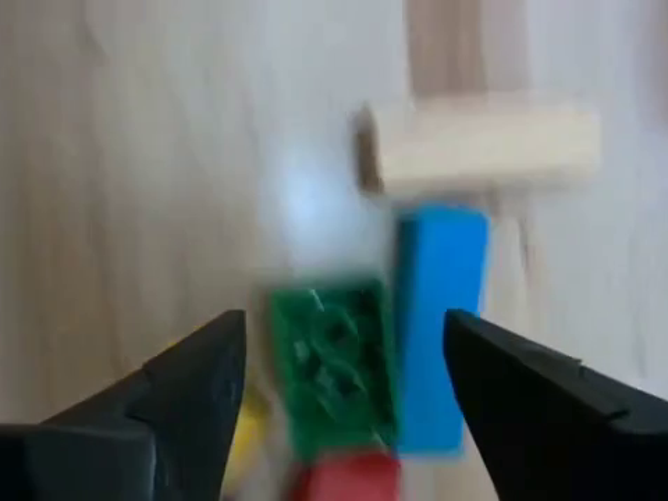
direct distance the spot at pixel <125, 231>–the spot at pixel <633, 255> (inches): 7.0
proximity winner the spot at pixel <22, 256> vs the spot at pixel <471, 92>: spot at pixel <22, 256>
the spot at pixel <125, 231> camera range (inches): 5.1
the spot at pixel <455, 169> distance to camera (inches): 5.4
